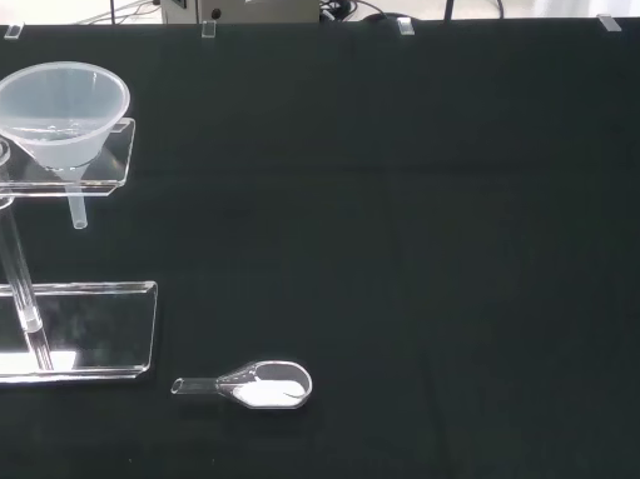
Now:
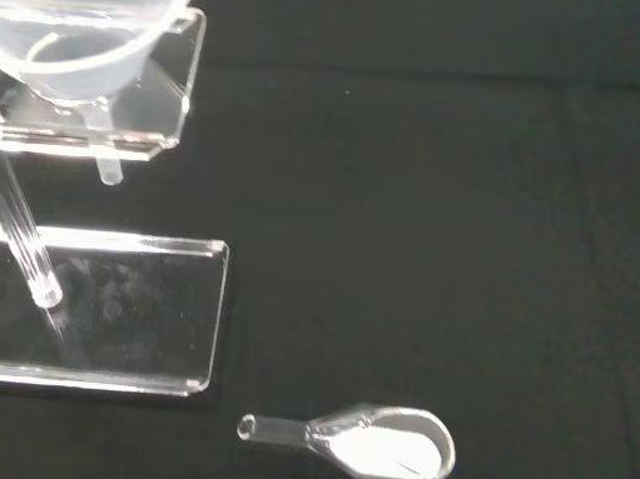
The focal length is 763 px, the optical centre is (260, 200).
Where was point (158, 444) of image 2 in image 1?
[117, 408]
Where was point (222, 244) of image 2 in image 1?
[153, 283]
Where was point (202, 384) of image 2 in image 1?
[145, 367]
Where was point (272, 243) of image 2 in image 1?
[187, 280]
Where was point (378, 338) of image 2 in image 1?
[262, 331]
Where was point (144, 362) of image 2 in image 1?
[103, 360]
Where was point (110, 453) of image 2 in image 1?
[85, 416]
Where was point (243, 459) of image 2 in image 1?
[177, 412]
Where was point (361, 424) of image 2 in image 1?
[251, 372]
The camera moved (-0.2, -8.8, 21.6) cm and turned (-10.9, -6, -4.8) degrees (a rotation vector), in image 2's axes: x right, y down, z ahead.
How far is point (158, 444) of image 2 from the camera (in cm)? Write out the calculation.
Match in image 1: (117, 408)
Lens distortion: small
Without the rotation = (117, 408) rotated by (10.9, 6, 4.8) degrees = (192, 247)
Shift in y = 247 - 444 = -197 px
Pixels from centre = 247 - 200 = 47 px
Depth = (focal length × move down - pixels from centre × move ahead) / shift = (763 × (-8.8) - 47 × 21.6) / (-197) = (-6714.4 - 1015.2) / (-197) = -7729.6 / (-197) = 39.2 cm
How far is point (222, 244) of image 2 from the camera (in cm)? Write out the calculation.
Match in image 1: (153, 283)
Lens distortion: small
Without the rotation = (153, 283) rotated by (10.9, 6, 4.8) degrees = (233, 132)
Shift in y = 132 - 244 = -112 px
Pixels from centre = 132 - 200 = -68 px
Depth = (focal length × move down - pixels from centre × move ahead) / shift = (763 × (-8.8) - (-68) × 21.6) / (-112) = (-6714.4 - (-1468.8)) / (-112) = -5245.6 / (-112) = 46.8 cm
